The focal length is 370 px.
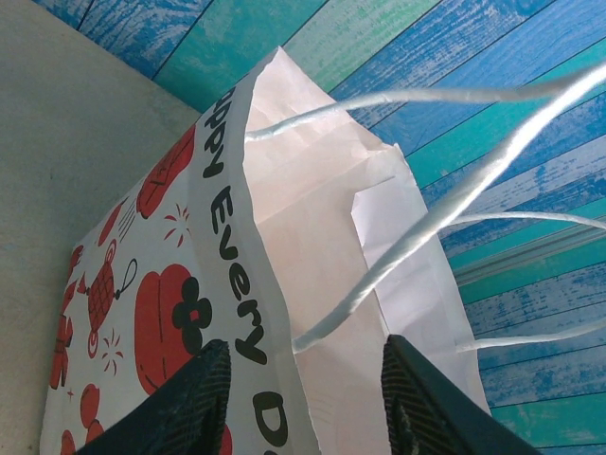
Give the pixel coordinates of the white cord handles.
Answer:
(417,237)

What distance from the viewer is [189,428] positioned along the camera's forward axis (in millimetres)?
66

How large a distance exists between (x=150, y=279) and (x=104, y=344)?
53 mm

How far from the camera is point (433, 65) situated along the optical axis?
0.500 m

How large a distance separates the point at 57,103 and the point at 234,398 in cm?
37.9

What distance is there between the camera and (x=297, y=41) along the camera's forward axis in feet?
1.528

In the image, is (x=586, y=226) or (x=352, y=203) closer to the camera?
(x=352, y=203)

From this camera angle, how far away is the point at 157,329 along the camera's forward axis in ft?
0.534

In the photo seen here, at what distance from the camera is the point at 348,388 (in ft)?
0.801

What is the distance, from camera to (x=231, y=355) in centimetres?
12.6

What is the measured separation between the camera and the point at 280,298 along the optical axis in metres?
0.108

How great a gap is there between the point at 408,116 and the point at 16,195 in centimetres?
50.1

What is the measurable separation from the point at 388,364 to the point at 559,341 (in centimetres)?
87.9

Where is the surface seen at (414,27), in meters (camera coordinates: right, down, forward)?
(0.136, -0.250, 0.457)

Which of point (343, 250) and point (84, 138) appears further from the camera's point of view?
point (84, 138)

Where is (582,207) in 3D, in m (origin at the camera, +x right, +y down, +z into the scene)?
(0.582, -0.044, 0.766)

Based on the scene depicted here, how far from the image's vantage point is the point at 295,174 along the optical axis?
254 millimetres

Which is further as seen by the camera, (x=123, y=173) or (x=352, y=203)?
(x=123, y=173)
